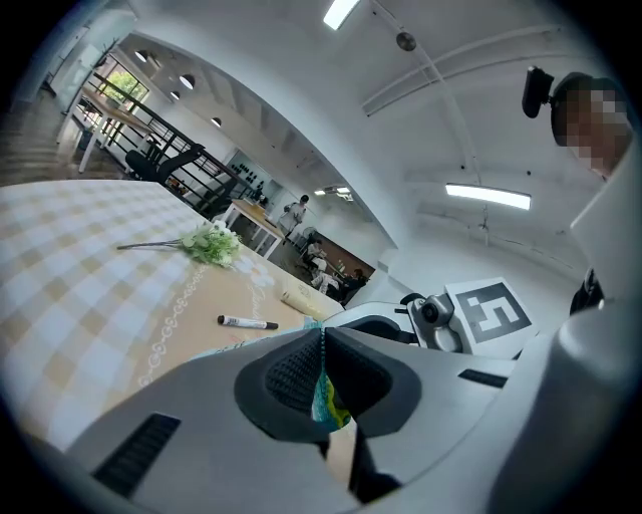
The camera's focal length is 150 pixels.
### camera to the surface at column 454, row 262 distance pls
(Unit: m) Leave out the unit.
2.59

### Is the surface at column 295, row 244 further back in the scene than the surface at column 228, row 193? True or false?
True.

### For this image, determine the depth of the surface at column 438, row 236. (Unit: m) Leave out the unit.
3.13

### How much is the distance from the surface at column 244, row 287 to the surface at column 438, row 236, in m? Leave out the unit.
4.17

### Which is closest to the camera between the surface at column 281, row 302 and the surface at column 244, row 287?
surface at column 244, row 287

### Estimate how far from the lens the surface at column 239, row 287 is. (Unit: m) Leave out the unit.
0.38

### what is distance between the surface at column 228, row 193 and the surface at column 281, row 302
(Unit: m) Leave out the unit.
2.38

